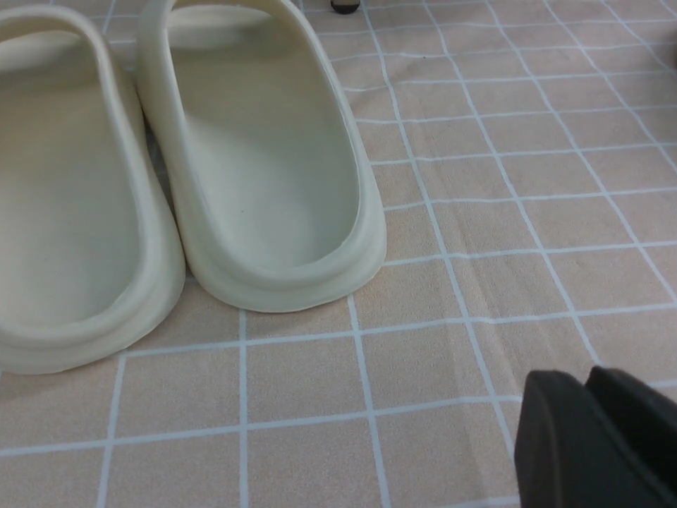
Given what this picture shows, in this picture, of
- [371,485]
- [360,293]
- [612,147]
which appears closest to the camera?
[371,485]

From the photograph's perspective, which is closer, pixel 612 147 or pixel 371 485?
pixel 371 485

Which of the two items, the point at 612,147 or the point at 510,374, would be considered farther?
the point at 612,147

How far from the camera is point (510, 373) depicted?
0.816 feet

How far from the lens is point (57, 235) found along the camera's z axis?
0.908 feet

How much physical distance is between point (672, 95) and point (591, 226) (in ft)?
0.49

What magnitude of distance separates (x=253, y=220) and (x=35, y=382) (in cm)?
11.0

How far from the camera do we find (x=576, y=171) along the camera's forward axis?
1.125 ft

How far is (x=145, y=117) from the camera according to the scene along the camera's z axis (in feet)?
1.09

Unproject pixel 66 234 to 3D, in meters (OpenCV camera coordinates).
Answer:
(-0.119, -0.008, 0.277)

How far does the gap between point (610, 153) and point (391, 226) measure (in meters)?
0.14

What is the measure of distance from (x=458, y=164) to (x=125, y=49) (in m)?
0.24

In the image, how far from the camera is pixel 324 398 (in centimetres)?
23.9

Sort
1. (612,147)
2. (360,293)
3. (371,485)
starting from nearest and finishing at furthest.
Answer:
(371,485)
(360,293)
(612,147)

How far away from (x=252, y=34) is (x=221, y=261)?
153mm

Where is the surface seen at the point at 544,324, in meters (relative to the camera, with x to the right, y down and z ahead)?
(0.086, 0.030, 0.267)

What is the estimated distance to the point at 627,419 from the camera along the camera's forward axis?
0.10 m

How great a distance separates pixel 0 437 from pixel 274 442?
98 millimetres

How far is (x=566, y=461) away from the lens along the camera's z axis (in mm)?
90

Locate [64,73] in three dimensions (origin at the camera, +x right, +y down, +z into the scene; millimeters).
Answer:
(-138, -91, 322)

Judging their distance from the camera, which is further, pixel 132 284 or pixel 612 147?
pixel 612 147

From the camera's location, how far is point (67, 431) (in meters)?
0.23

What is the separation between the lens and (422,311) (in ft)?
0.89
